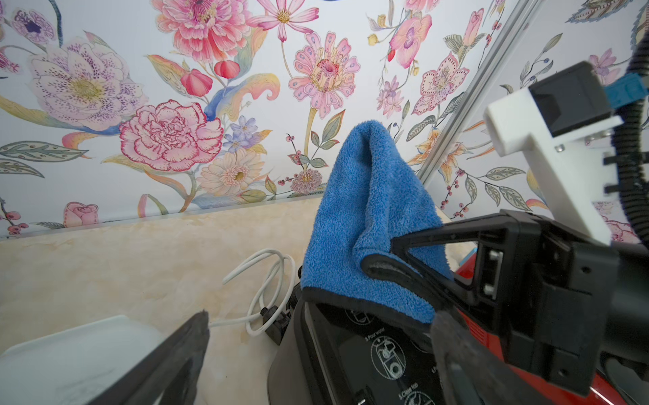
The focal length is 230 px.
> How far away along the pointing direction is the blue fluffy cloth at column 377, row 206 from the gripper fingertips? A rough figure will do. Reply in plain English.
Projected onto the approach axis, the distance from the fingertips to the blue fluffy cloth comes to 7 centimeters.
> alignment move for the blue fluffy cloth? A rough figure will do. Reply in plain English.
Lining the jaws up with the blue fluffy cloth requires a translation of 4 centimeters to the right and 1 centimeter up.
